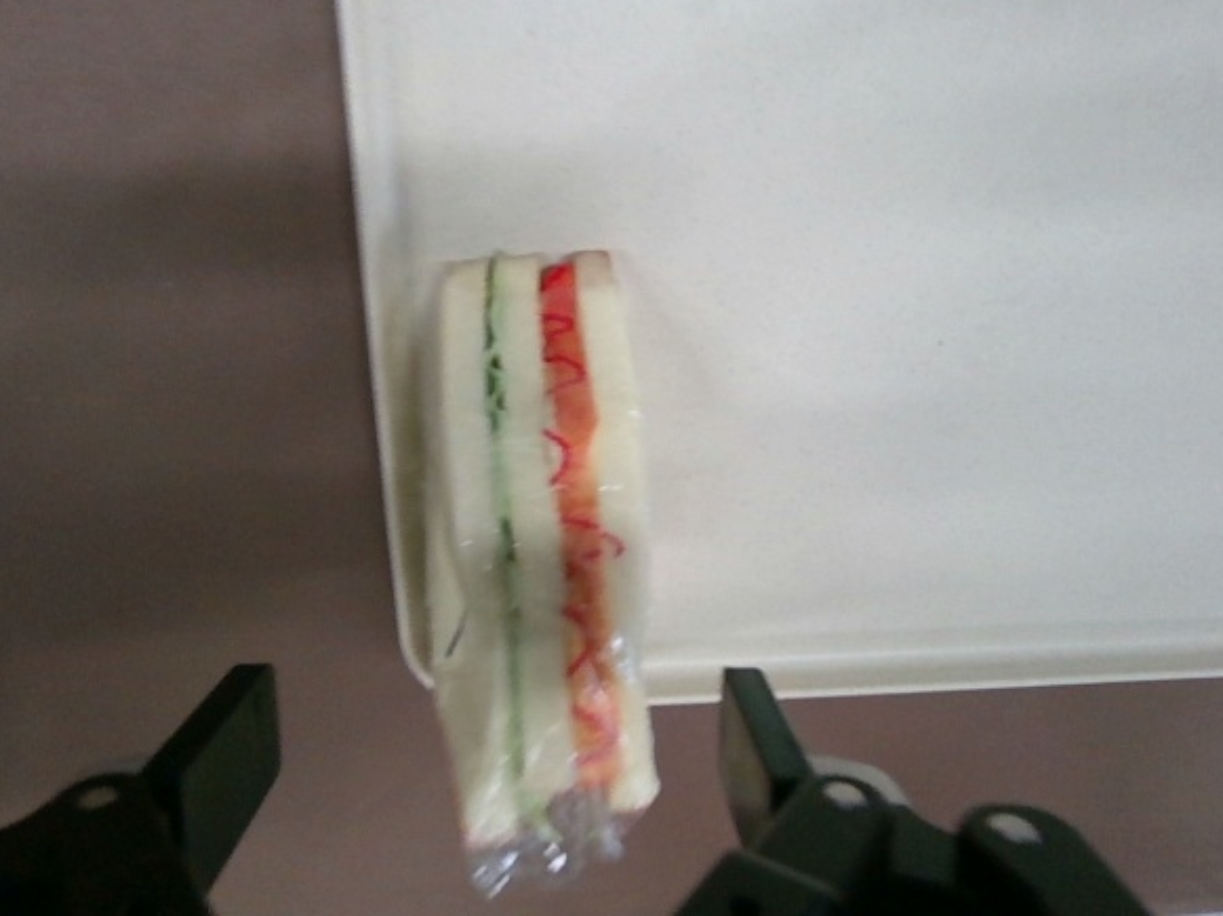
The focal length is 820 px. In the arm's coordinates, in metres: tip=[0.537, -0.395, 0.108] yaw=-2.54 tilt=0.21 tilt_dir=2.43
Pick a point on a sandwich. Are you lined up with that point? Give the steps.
Sandwich: at (535, 559)
Where the gripper would land: (505, 590)
Error right in the image ≈ 0.006 m
Error up in the image ≈ 0.004 m
Image right, in the arm's axes = (cos(yaw), sin(yaw)) = (cos(-2.54), sin(-2.54)) = (-0.824, -0.566)
Image up, in the arm's axes = (-sin(yaw), cos(yaw)) = (0.566, -0.824)
Move = error right · image right + error up · image up = 0.006 · (-0.824, -0.566) + 0.004 · (0.566, -0.824) = (-0.003, -0.007) m
New position = tip + move = (0.537, -0.395) + (-0.003, -0.007) = (0.534, -0.402) m
Distance to move = √((-0.003)² + (-0.007)²) = 0.008 m
Lined up (within 0.02 m)? 0.008 < 0.02, so yes
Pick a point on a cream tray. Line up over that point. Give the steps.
Cream tray: at (897, 222)
Where the gripper would land: (505, 590)
Error right in the image ≈ 0.118 m
Error up in the image ≈ 0.076 m
Image right, in the arm's axes = (cos(yaw), sin(yaw)) = (cos(-2.54), sin(-2.54)) = (-0.824, -0.566)
Image up, in the arm's axes = (-sin(yaw), cos(yaw)) = (0.566, -0.824)
Move = error right · image right + error up · image up = 0.118 · (-0.824, -0.566) + 0.076 · (0.566, -0.824) = (-0.054, -0.129) m
New position = tip + move = (0.537, -0.395) + (-0.054, -0.129) = (0.483, -0.524) m
Distance to move = √((-0.054)² + (-0.129)²) = 0.140 m
Lined up to begin with (within 0.02 m)? 0.140 ≥ 0.02, so no
